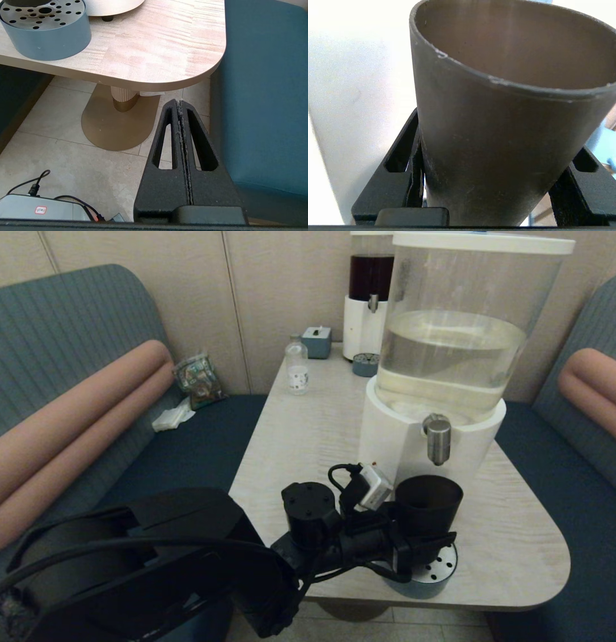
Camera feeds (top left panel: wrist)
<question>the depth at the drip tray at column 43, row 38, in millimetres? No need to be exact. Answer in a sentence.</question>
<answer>The camera sees the drip tray at column 43, row 38 at a depth of 284 millimeters.</answer>
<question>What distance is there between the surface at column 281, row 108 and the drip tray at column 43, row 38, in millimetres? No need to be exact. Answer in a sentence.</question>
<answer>The actual distance between the surface at column 281, row 108 and the drip tray at column 43, row 38 is close to 717 millimeters.</answer>
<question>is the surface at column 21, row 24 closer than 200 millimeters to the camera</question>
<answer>No.</answer>
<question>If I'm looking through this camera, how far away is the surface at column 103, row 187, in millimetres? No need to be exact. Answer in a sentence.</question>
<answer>The distance between the lens and the surface at column 103, row 187 is 915 millimeters.</answer>
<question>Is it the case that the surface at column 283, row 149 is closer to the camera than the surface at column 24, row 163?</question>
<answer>Yes.</answer>
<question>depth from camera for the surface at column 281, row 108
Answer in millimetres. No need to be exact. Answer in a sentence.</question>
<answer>Along the camera's viewing axis, the surface at column 281, row 108 is 693 millimeters out.</answer>
